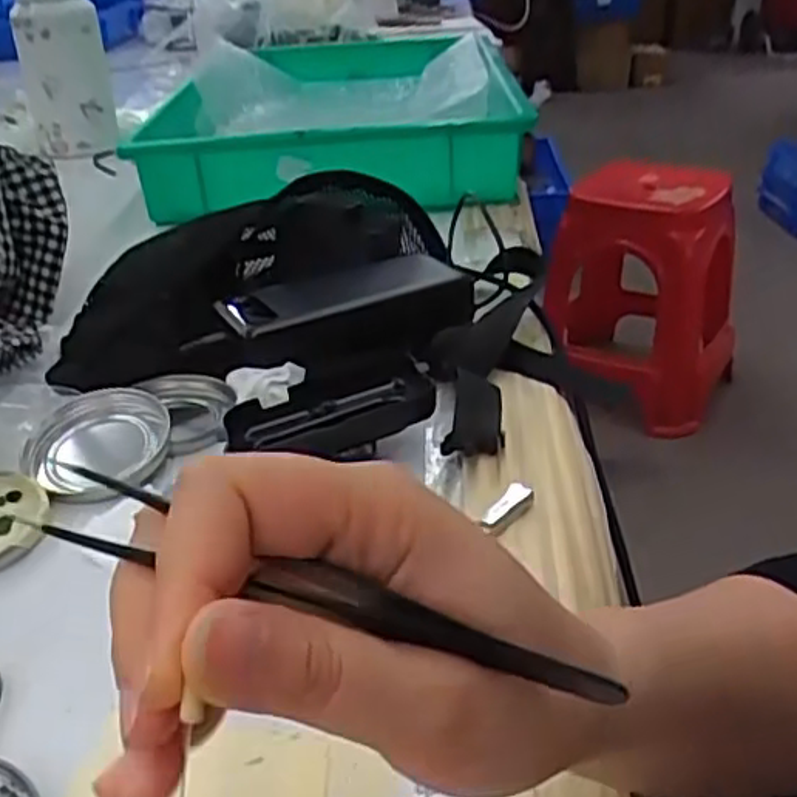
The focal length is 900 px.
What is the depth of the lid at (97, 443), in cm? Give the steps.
Endpoints: (23, 448), (168, 448)
Real size ≈ 7.7 cm
Apparent size = 168 − 23 = 145 px
Depth = focal length × real size / apparent size = 900 × 7.7 / 145 = 47.8 cm
